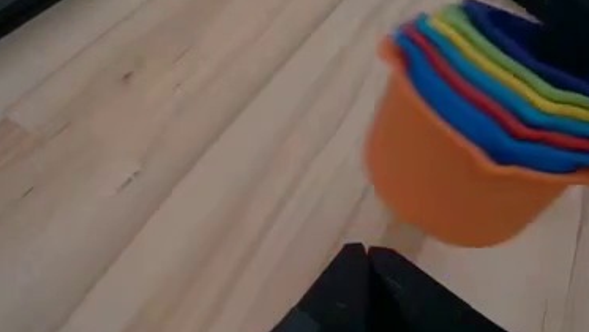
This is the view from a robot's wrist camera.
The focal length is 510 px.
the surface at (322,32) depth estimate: 39.7 cm
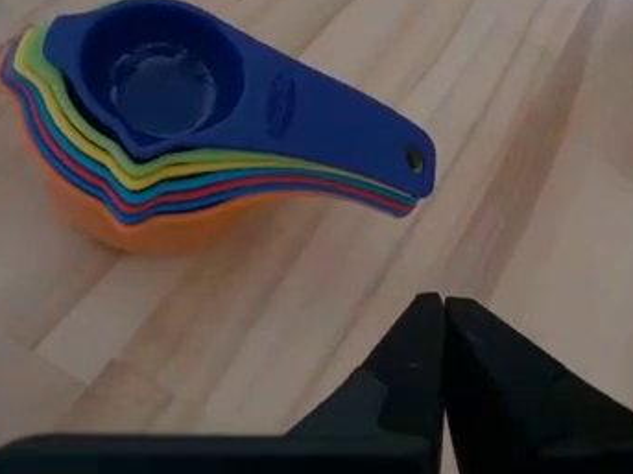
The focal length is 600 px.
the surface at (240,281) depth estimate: 25.3 cm
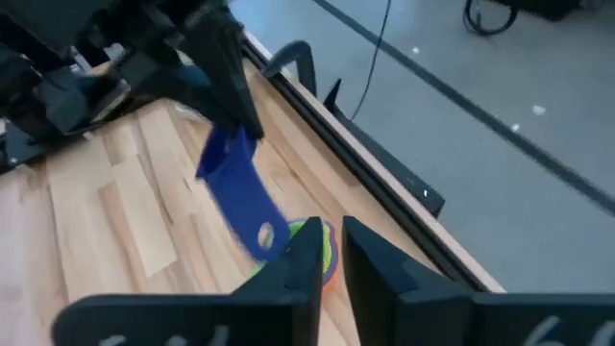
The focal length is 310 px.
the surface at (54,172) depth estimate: 49.5 cm
